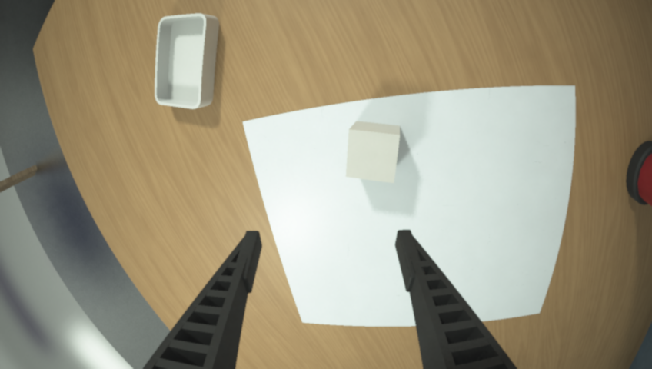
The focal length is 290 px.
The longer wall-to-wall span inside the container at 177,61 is 11.6cm.
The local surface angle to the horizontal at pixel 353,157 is 0 degrees.
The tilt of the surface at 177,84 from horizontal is 0 degrees.
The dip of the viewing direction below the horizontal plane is 63 degrees.
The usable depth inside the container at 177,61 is 2.4cm.
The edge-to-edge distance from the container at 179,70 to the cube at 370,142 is 19.2cm.
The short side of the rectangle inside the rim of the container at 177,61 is 7.9cm.
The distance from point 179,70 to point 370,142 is 28.3cm.
